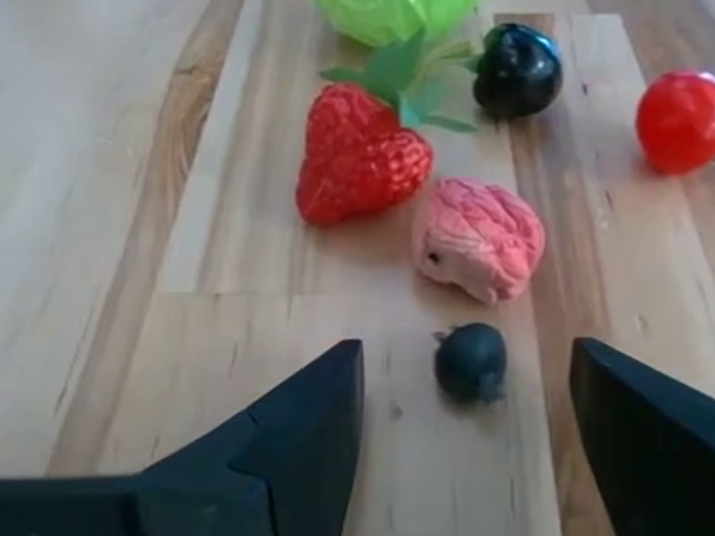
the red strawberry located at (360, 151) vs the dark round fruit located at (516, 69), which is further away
The dark round fruit.

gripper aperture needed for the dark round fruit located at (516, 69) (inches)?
Approximately 0.9 in.

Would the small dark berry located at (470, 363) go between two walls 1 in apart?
Yep.

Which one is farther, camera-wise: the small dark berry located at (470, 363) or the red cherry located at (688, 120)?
The red cherry.

